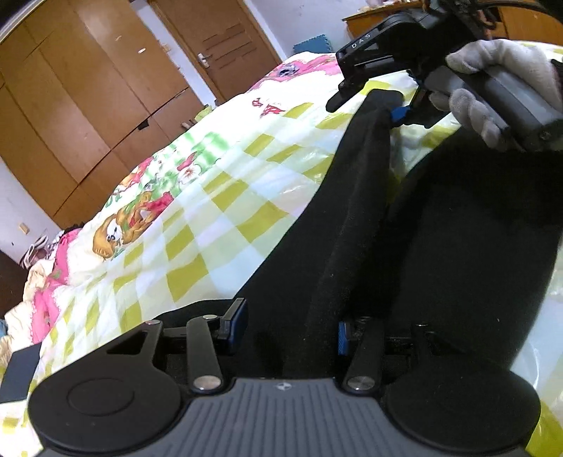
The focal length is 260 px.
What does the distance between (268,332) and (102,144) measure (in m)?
2.252

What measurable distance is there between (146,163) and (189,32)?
2.119 meters

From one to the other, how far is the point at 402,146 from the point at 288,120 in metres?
0.294

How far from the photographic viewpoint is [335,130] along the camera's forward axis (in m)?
0.384

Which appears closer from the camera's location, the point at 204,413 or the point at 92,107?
the point at 204,413

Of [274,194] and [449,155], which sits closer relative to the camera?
[449,155]

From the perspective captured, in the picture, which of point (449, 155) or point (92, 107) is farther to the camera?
point (92, 107)

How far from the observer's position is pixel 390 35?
0.484 feet

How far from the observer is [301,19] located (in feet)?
5.940

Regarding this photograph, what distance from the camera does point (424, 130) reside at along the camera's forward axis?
27.4 centimetres

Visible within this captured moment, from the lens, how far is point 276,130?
493mm

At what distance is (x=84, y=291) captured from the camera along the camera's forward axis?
0.428 meters

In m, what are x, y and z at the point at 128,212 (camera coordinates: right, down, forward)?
(-0.419, -0.086, 0.623)

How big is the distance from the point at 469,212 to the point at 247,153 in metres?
0.419

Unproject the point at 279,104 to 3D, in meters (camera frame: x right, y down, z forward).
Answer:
(-0.008, -0.357, 0.604)

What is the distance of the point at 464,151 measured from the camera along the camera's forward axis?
20.2 centimetres

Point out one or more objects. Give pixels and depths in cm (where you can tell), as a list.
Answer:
- checked quilt [218, 211]: 37.8 cm
- narrow strip [355, 197]
- room door [222, 46]: 213.1 cm

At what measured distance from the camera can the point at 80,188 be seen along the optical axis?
1678 mm
